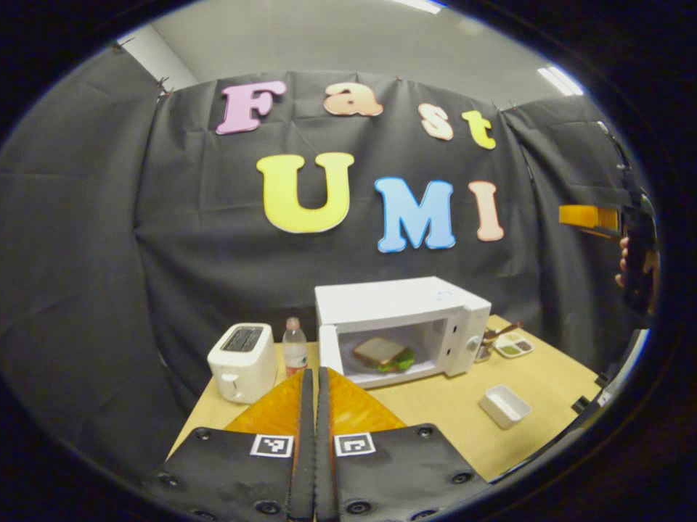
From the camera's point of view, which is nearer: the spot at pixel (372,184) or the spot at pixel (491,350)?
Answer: The spot at pixel (491,350) is nearer.
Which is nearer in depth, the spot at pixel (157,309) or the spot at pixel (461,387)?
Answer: I'd say the spot at pixel (461,387).
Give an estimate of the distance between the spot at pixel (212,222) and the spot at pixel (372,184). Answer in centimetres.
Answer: ~61.6 cm
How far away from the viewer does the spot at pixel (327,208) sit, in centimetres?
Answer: 80.2 cm from the camera.
